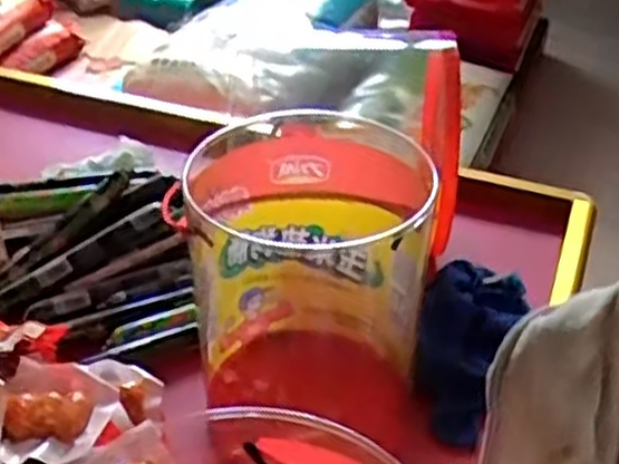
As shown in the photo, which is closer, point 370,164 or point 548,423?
point 548,423

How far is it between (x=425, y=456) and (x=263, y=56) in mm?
1517

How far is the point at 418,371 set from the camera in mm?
567

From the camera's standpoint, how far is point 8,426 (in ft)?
1.514

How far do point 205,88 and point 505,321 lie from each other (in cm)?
132.1

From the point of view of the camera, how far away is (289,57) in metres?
1.981

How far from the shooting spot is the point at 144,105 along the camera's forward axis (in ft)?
2.862

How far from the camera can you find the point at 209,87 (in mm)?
1834

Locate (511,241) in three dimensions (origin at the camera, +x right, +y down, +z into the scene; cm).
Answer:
(17.9, 1.0, 75.0)

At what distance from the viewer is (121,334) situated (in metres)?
0.594

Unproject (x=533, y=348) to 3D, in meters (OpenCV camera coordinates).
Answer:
(0.074, 0.039, 0.277)

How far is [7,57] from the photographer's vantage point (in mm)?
2117

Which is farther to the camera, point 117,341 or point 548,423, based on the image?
point 117,341

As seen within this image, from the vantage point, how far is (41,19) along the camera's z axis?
2266mm

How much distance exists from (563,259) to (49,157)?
501 mm

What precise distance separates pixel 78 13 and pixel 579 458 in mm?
2550

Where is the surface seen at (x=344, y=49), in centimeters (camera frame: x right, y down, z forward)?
(7.4, -38.2, 185.6)

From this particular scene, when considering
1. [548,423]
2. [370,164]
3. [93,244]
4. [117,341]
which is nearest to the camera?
[548,423]

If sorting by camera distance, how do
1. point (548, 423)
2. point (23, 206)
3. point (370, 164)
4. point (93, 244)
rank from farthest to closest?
1. point (23, 206)
2. point (93, 244)
3. point (370, 164)
4. point (548, 423)

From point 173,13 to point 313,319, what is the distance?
7.093 ft

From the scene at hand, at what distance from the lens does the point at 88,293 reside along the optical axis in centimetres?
63.6

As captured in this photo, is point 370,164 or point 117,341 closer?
point 370,164

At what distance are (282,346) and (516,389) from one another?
0.278m
